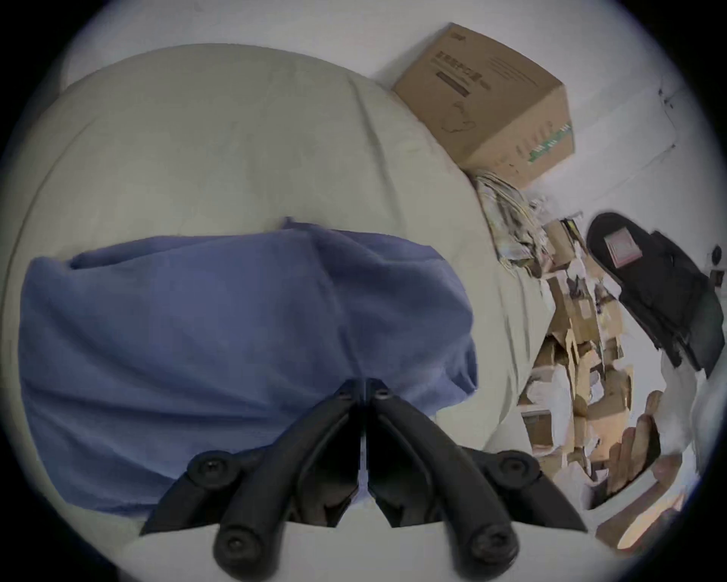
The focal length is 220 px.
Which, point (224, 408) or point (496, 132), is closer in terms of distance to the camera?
point (224, 408)

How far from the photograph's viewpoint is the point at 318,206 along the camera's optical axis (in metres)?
0.194

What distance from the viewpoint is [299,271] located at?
0.153 m

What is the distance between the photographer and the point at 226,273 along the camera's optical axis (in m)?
0.124

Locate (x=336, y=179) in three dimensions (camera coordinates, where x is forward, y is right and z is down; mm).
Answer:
(224, -32, -130)

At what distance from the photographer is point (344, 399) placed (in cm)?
8.4

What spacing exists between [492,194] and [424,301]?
562 millimetres

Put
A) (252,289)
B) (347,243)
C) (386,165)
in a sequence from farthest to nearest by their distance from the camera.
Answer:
(386,165)
(347,243)
(252,289)

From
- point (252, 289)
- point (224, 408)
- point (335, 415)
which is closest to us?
point (335, 415)

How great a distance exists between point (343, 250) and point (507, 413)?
333mm

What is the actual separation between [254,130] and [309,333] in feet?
0.806

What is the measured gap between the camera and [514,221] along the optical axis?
0.509 meters

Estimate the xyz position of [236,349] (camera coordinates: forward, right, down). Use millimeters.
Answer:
(112, -77, 34)

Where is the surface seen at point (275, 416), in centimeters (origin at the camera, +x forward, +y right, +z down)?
(11.1, -5.4, 7.6)

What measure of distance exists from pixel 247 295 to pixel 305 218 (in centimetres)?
9.0

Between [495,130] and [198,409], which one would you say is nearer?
[198,409]

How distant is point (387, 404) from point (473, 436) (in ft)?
0.719

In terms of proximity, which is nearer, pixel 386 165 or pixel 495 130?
pixel 386 165

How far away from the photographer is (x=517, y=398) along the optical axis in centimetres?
27.3

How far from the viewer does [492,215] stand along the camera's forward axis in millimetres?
486

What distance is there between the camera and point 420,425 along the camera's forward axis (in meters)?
0.065

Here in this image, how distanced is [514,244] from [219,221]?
23.10 inches

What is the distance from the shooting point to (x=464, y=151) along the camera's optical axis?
0.549 m
